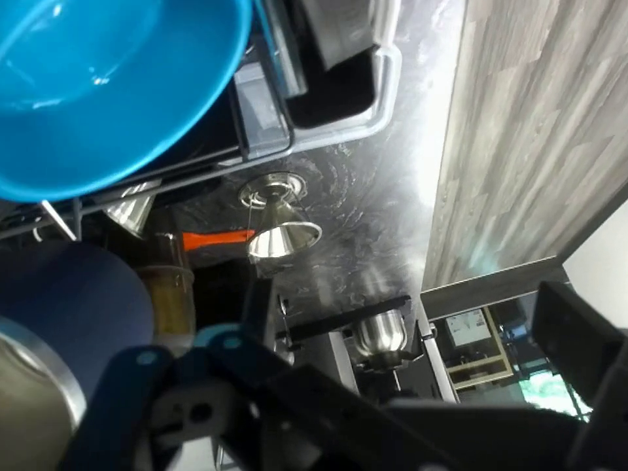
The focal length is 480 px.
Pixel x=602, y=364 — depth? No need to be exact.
13 cm or so.
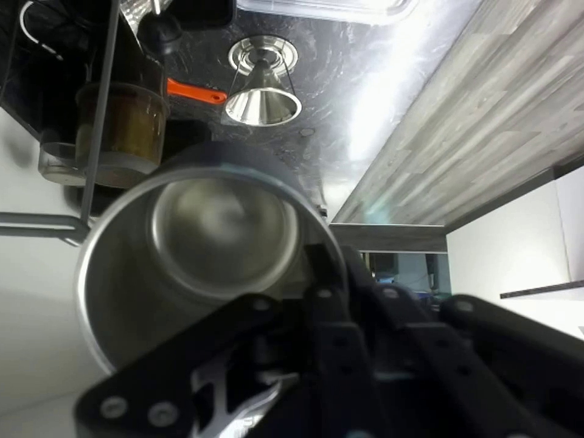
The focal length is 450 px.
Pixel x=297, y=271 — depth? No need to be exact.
22 cm or so.
